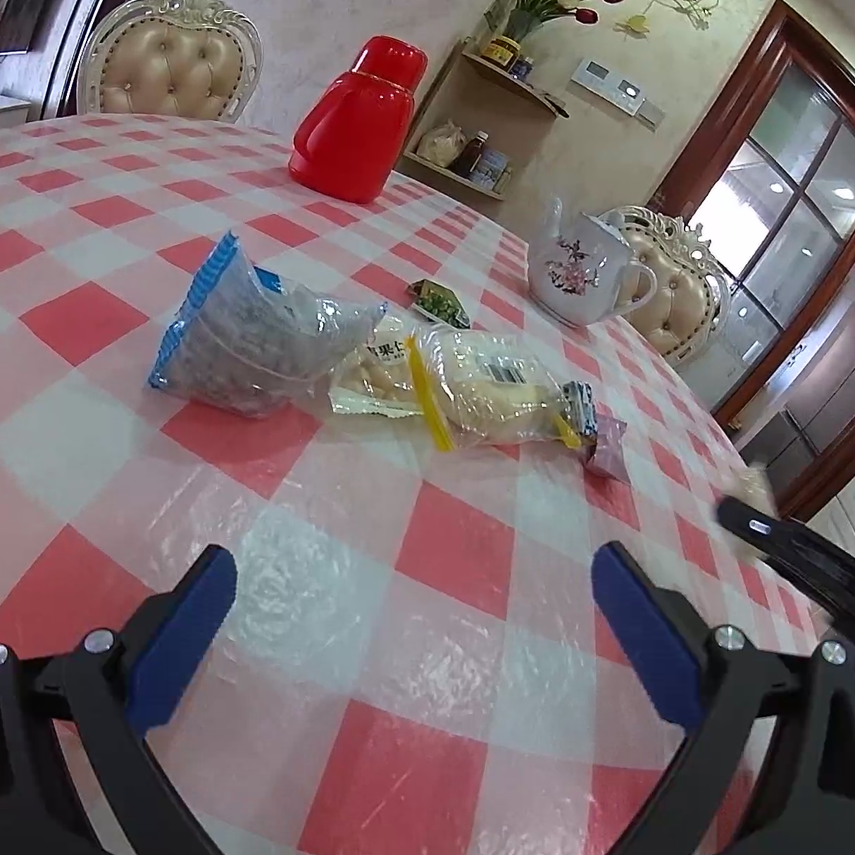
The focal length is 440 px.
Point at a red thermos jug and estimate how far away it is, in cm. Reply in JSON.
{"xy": [358, 129], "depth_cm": 44.7}
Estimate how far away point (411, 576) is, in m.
0.169
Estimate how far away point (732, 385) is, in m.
1.480
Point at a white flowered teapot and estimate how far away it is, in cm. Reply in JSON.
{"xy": [583, 267], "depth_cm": 49.3}
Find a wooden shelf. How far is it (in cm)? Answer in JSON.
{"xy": [488, 126], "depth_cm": 112.7}
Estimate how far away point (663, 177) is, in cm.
109.7
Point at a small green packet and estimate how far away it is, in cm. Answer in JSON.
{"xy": [439, 306], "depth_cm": 34.5}
